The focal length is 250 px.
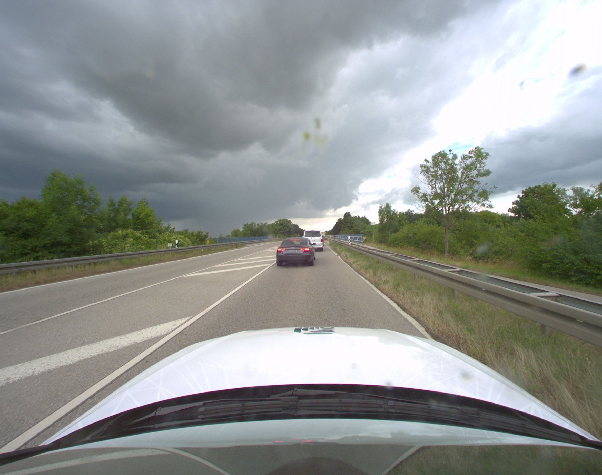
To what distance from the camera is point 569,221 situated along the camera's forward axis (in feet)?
22.7

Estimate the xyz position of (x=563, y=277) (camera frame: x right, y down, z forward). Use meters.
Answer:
(7.93, 1.20, 7.18)

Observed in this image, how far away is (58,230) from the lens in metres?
13.3

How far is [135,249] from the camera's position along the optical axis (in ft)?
56.2

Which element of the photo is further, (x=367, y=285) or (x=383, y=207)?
(x=383, y=207)

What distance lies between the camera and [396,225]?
26829 millimetres

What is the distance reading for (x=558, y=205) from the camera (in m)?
7.68

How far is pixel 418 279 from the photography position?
6889 millimetres

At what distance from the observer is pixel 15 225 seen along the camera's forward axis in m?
13.0

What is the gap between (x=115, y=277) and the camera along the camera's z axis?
9836mm

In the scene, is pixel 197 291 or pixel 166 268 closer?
pixel 197 291

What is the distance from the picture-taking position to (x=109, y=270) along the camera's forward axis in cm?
1154

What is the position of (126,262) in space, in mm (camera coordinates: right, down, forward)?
(-9162, 1316, 13552)

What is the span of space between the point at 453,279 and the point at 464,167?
11.2 m

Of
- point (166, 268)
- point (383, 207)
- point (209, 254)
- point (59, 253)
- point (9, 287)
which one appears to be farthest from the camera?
point (383, 207)

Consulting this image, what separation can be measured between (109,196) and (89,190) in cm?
807

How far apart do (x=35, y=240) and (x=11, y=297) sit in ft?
27.1

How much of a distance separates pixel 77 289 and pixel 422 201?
17203 mm

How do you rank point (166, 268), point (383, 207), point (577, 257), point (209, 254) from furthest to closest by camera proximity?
point (383, 207)
point (209, 254)
point (166, 268)
point (577, 257)

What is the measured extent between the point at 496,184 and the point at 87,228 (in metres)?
23.0

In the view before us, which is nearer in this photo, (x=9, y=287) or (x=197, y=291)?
(x=197, y=291)

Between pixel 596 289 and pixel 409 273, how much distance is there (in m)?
4.20

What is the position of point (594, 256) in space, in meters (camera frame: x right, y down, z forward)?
(7.63, 0.49, 6.13)
